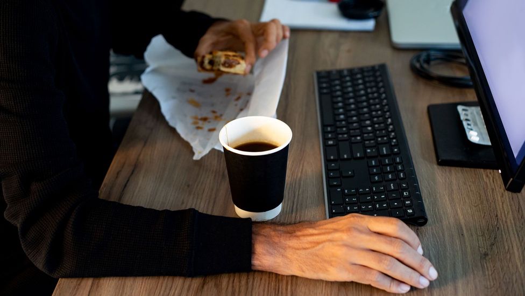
Quick one: the ribbed sleeve cuff at (221, 245) nearer the lens than the black cable at (441, 56)? Return a boolean.
=> true
Quick one: the black paper coffee cup at (256, 165) nearer the lens than the monitor stand at (456, 139)? Return a boolean.
=> true
Quick one: the crumpled napkin at (208, 97) nearer the lens than the point at (398, 177)? Return a boolean.
=> false
Quick one: the dark object on desk at (366, 146) nearer the lens than the point at (119, 253)? Return a boolean.
=> false
Compute the norm of the vector from the black paper coffee cup at (256, 165) to the monitor stand at (456, 139).
=> 30.2 centimeters
Find the depth of the point at (161, 152).
=> 93.5 centimeters
Say the depth of the point at (276, 47).
=> 107.1 centimeters
